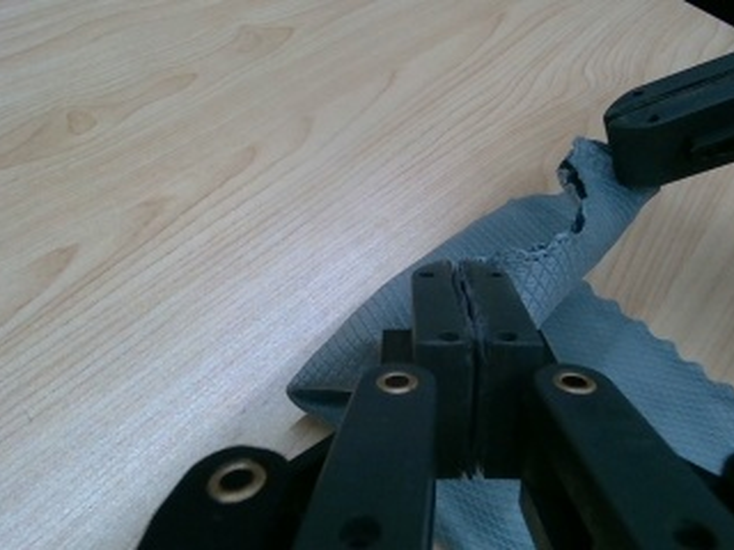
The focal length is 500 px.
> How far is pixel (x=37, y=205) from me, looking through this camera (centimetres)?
19.6 cm
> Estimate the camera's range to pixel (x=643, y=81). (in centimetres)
30.4 cm
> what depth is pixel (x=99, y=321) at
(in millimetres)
173 mm
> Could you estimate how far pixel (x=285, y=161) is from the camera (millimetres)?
225 mm
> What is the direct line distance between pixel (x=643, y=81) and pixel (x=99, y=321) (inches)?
12.9 in
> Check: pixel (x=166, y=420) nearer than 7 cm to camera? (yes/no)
No
